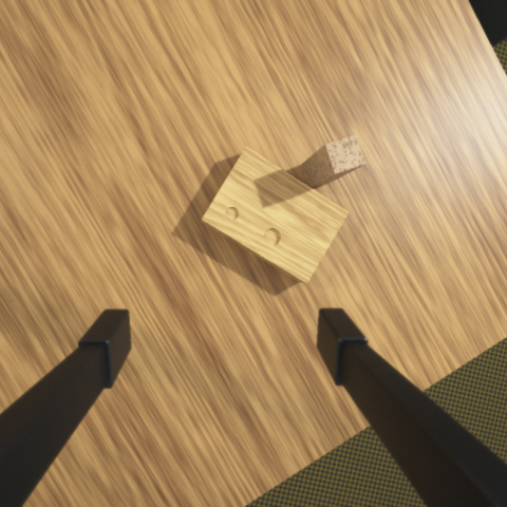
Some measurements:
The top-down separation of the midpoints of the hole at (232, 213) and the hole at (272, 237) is 5.2 centimetres.
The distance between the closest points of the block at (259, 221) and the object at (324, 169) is 0.6 centimetres.
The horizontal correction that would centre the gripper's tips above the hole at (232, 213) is 7.8 centimetres.
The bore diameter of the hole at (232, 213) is 1.5 centimetres.
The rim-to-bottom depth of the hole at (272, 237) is 0.4 centimetres.
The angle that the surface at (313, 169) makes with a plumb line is 0°.
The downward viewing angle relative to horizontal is 81°.
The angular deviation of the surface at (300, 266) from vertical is 90°.
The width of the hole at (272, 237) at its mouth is 2.0 centimetres.
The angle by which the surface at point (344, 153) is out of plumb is 90°.
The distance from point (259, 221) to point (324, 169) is 8.8 centimetres.
